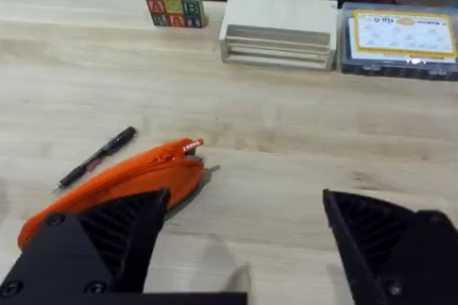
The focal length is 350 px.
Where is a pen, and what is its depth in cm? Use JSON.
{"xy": [124, 137], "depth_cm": 51.7}
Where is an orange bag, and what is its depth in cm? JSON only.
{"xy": [158, 169], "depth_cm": 40.9}
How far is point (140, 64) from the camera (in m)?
0.590
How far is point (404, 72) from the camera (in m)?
0.556
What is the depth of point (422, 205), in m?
0.474
